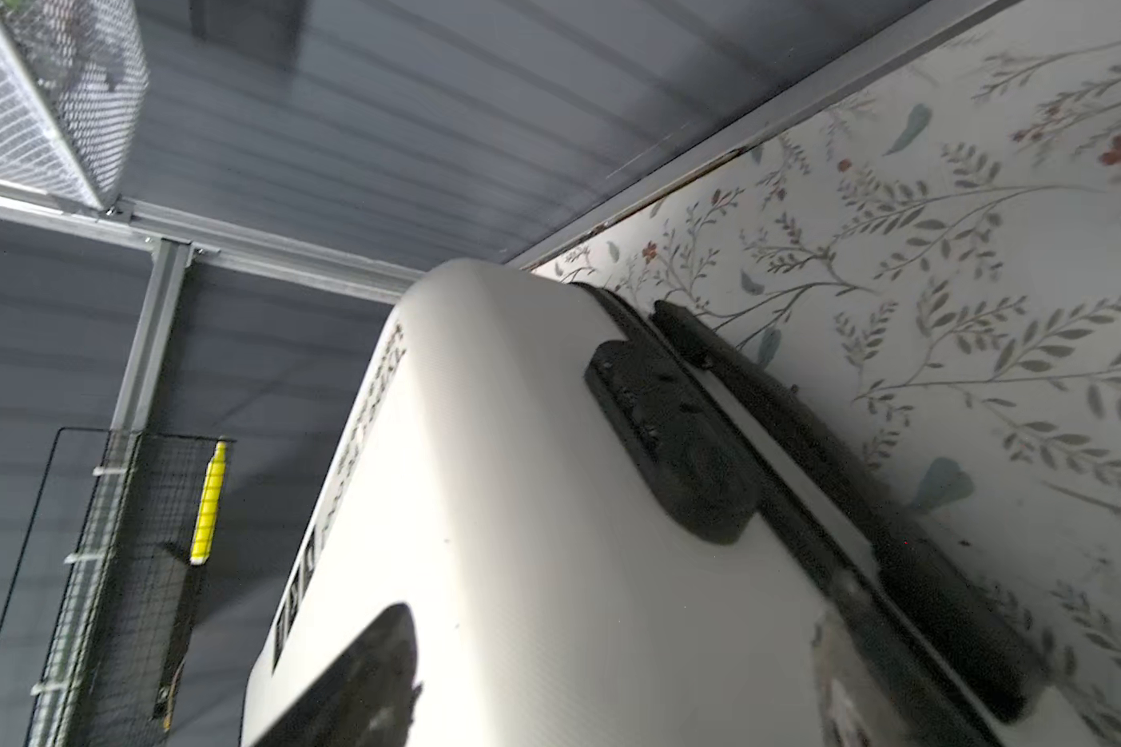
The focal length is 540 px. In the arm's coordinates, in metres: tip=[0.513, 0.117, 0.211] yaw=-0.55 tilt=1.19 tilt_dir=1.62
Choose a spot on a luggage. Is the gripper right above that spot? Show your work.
Luggage: at (713, 561)
Spot straight below the gripper: (1041, 599)
Error right in the picture ~ -0.025 m
Error up in the picture ~ 0.012 m
Picture right, in the arm's axes = (cos(yaw), sin(yaw)) = (cos(-0.55), sin(-0.55)) = (0.853, -0.523)
Picture up, in the arm's axes = (-sin(yaw), cos(yaw)) = (0.523, 0.853)
Move = error right * picture right + error up * picture up = -0.025 * (0.853, -0.523) + 0.012 * (0.523, 0.853) = (-0.015, 0.023) m
Goal = tip + move = (0.513, 0.117) + (-0.015, 0.023) = (0.498, 0.140) m
Length of the move = sqrt((-0.015)**2 + 0.023**2) = 0.027 m
Lined up (within 0.02 m)? 0.027 >= 0.02, so no
